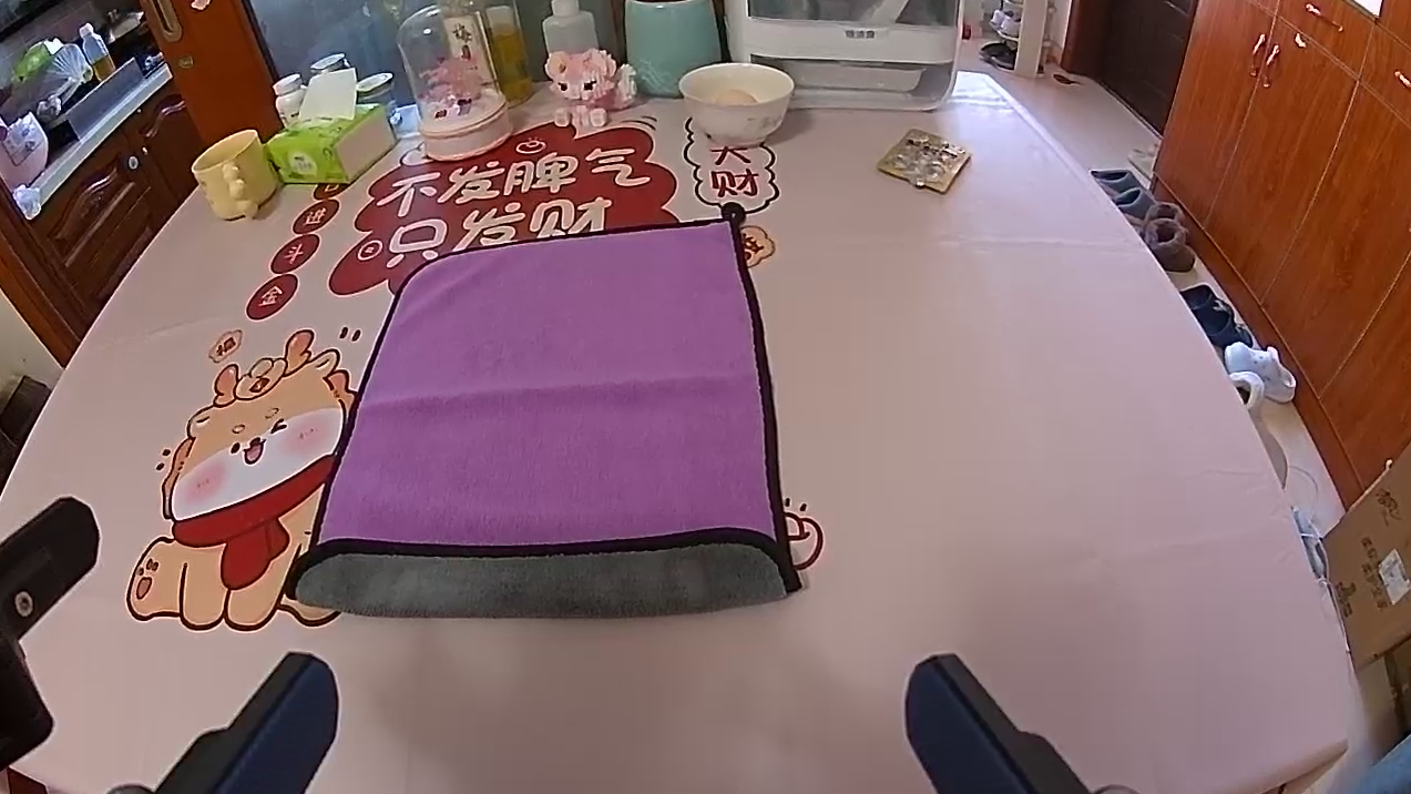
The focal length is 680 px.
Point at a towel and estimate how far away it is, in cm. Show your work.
Pixel: (560, 440)
Edge pixels: (336, 465), (770, 402)
Size in pixels = √((770 - 336)² + (465 - 402)²) = 439 px
Actual size ≈ 29.6 cm
Depth = focal length · actual size / size in pixels = 680 · 29.6 / 439 = 45.8 cm
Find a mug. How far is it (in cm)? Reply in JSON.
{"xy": [233, 170], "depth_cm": 63.3}
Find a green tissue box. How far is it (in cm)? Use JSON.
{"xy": [338, 150], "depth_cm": 65.9}
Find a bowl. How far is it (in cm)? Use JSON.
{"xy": [738, 100], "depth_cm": 61.2}
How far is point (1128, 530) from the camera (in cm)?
34.0
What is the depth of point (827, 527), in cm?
37.4
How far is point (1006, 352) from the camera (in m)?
0.43
